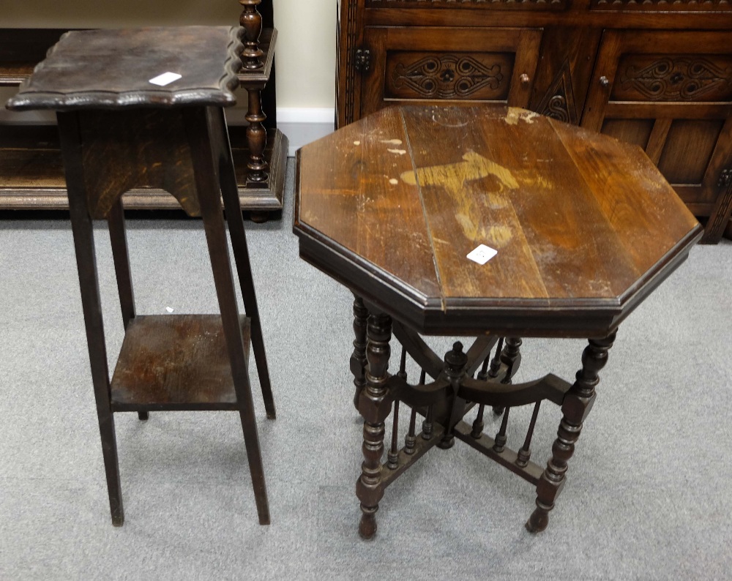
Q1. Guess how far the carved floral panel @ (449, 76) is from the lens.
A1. 2.32 meters

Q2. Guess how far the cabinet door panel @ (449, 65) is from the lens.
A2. 2.30 meters

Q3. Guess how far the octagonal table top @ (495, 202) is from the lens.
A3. 1.58 meters

